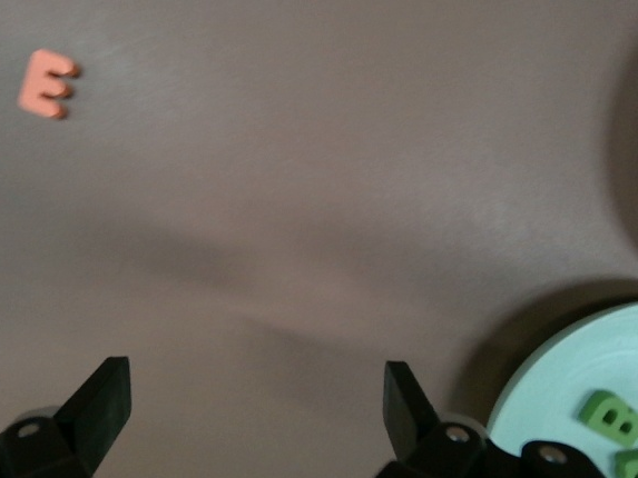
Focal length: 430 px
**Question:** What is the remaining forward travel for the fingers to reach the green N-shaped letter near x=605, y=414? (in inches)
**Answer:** Counting only the direction the gripper points, the green N-shaped letter near x=605, y=414 is ahead of the jaw tips by 3.2 in.

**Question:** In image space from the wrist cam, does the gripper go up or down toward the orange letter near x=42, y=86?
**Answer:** Per the wrist feed, pointing the jaws at the orange letter near x=42, y=86 needs a move up.

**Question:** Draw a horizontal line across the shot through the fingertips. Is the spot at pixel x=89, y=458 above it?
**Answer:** No.

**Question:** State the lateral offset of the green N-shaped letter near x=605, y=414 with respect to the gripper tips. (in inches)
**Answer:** The lateral offset of the green N-shaped letter near x=605, y=414 from the gripper fingertips is 7.7 in right.

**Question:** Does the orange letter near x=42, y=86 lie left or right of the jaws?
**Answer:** The orange letter near x=42, y=86 lies to the gripper's left.

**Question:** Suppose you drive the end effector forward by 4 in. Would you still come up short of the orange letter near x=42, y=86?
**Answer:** no

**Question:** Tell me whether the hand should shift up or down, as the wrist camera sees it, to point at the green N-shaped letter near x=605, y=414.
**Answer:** Aiming the end effector at the green N-shaped letter near x=605, y=414 requires, in the camera image, a move down.

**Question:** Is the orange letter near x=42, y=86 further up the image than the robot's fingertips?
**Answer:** Yes.

